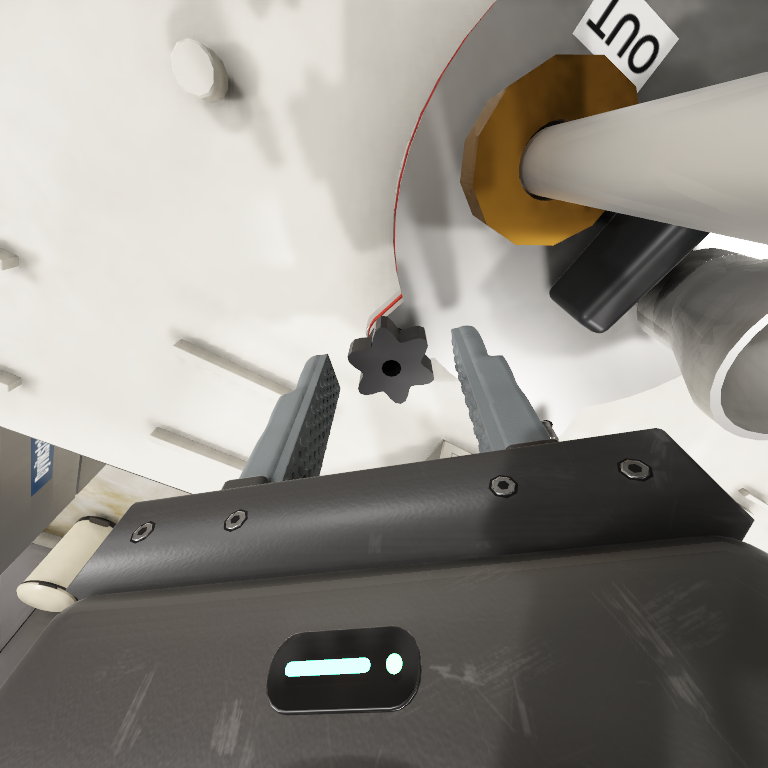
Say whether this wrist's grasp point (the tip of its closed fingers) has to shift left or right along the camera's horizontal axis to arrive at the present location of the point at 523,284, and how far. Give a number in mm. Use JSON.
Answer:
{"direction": "right", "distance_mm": 59}

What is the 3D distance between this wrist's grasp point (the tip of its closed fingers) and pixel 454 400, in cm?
13.3

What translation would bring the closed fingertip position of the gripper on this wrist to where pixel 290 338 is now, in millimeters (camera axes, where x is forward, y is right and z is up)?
(93, -72, 23)

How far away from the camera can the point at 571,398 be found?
184mm

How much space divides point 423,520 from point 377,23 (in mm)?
215

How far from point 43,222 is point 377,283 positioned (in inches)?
8.25

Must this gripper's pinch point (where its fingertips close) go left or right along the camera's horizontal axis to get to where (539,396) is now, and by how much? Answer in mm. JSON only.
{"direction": "right", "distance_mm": 82}

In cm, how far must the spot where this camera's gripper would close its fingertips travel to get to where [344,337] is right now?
10.0

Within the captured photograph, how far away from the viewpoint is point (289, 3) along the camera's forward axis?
153 millimetres

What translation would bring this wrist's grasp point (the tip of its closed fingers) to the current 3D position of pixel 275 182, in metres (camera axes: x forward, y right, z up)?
(0.039, -0.066, 0.105)

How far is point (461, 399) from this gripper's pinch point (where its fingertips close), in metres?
0.134

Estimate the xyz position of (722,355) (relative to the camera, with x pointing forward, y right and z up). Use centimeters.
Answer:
(10.3, 10.4, 0.9)

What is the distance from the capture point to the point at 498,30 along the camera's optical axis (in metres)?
0.107

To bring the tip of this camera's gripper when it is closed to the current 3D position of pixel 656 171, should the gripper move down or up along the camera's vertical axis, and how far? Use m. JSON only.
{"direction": "up", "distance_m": 0.020}

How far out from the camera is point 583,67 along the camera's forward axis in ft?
0.289

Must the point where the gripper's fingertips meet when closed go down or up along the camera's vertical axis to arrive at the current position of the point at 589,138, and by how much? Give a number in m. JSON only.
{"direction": "up", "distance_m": 0.038}

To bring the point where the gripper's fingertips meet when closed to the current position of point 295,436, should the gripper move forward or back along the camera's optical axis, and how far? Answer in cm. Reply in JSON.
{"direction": "back", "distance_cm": 4.8}

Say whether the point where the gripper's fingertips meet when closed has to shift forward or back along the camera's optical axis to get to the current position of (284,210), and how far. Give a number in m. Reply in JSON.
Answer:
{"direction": "forward", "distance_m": 0.047}

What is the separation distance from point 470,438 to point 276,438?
22.0cm

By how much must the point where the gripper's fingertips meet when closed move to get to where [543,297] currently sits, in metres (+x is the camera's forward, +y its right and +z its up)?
(0.002, 0.069, 0.029)
